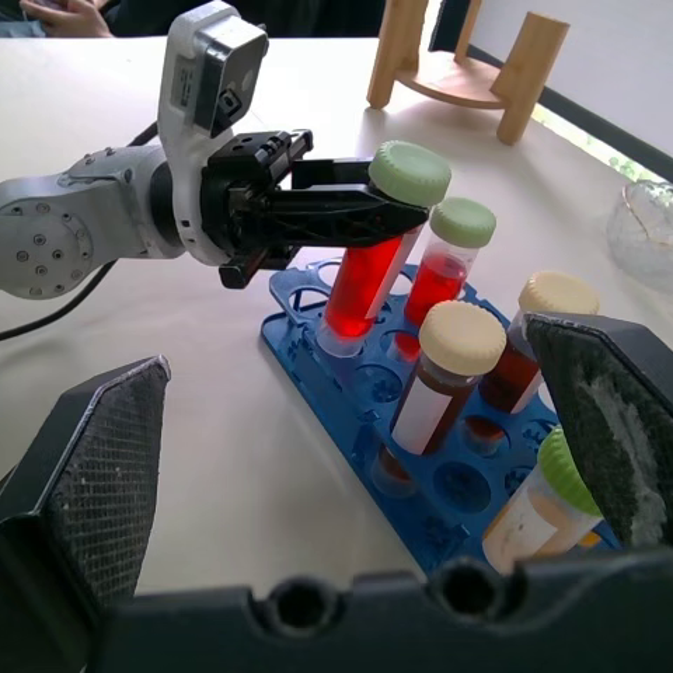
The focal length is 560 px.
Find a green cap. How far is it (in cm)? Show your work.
Position in the image: (407, 171)
Edges: (372, 161), (447, 186)
Size in pixels = sqrt((447 - 372)^2 + (186 - 161)^2) = 79 px
Real size ≈ 3.3 cm
Depth = focal length * real size / size in pixels = 560 * 3.3 / 79 = 23.4 cm
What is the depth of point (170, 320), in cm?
35.8
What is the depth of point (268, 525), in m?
0.269
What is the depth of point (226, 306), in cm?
37.8
